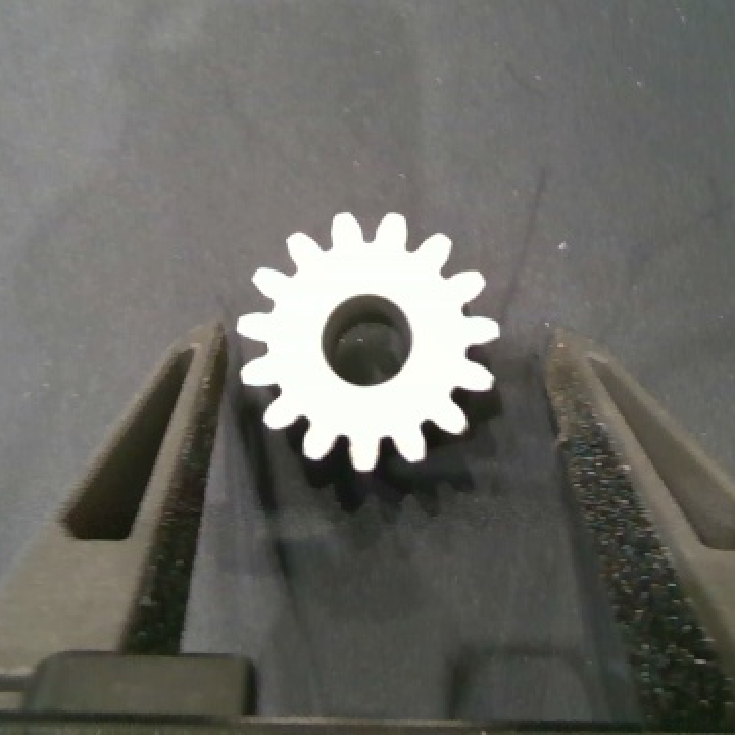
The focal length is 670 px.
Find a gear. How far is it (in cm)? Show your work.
Pixel: (360, 282)
Edge pixels: (363, 470), (371, 242)
Apparent size = √((371 - 363)² + (470 - 242)²) = 228 px
Physical size ≈ 3.8 cm
Distance from the camera = focal length · physical size / apparent size = 670 · 3.8 / 228 = 11.2 cm
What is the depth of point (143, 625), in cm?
7.0
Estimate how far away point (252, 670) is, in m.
0.062
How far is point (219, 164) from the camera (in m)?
0.137
